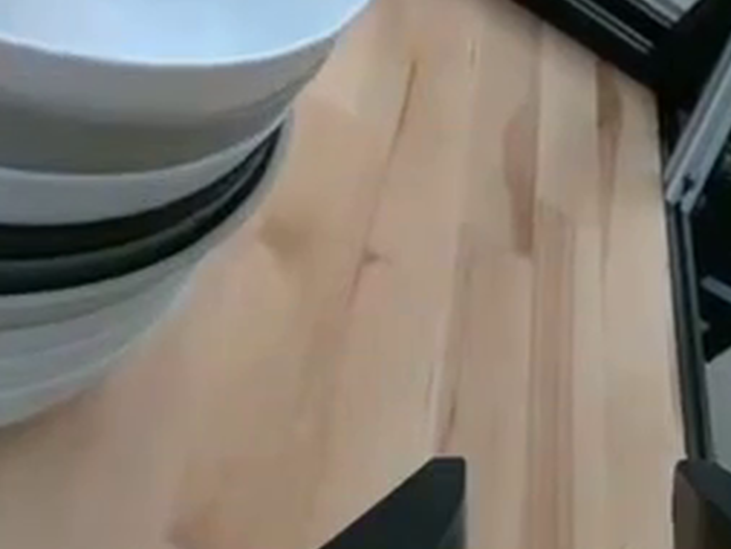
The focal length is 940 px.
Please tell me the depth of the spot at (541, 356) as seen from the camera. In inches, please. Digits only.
16.9
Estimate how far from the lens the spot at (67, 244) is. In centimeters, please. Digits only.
19.6
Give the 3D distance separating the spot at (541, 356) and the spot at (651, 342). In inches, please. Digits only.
3.4
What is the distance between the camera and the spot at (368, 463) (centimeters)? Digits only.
35.0
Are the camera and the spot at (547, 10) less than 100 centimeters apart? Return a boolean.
True
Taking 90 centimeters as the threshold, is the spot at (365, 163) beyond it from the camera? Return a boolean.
False
